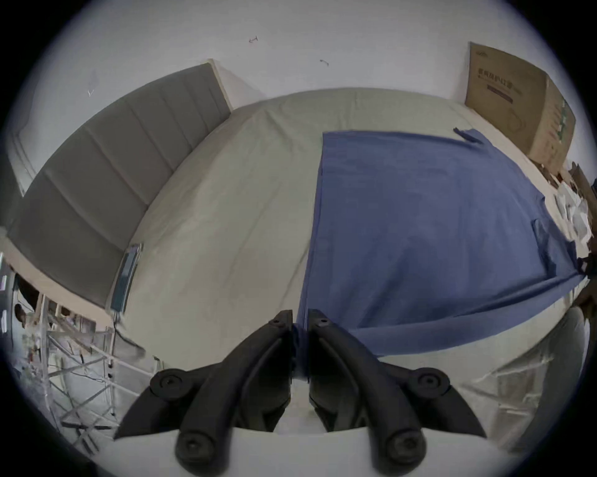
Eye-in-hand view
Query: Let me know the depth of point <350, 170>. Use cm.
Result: approximately 27.6 centimeters
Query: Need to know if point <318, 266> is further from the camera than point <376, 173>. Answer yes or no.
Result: no
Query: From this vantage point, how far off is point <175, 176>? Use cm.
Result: approximately 44.7 centimeters
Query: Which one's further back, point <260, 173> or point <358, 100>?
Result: point <358, 100>
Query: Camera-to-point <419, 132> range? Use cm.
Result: approximately 33.1 centimeters
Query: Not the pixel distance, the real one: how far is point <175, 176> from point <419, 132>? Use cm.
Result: approximately 71.3 centimeters
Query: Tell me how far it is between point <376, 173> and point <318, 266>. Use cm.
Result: approximately 18.6 centimeters
